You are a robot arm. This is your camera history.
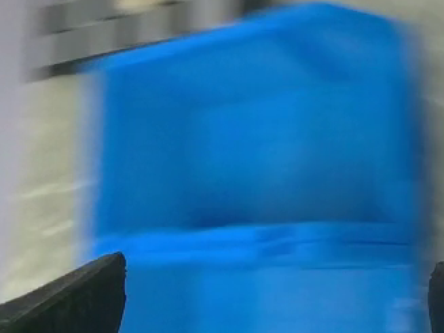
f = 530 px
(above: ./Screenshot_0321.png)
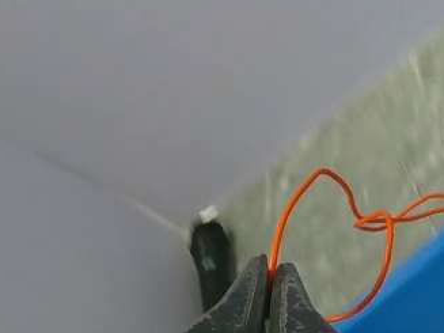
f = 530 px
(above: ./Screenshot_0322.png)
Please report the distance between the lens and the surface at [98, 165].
0.689 metres
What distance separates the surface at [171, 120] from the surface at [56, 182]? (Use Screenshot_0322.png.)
0.155 metres
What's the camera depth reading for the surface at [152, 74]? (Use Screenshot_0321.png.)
0.439 metres
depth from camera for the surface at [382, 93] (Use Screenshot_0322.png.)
0.598 metres
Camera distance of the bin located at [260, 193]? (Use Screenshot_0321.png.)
0.460 metres
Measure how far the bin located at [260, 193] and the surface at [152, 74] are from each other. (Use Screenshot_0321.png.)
0.131 metres
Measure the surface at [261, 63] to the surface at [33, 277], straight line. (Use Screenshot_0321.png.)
0.380 metres
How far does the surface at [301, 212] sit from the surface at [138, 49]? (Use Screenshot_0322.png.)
0.250 metres
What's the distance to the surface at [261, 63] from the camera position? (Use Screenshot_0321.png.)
0.408 metres
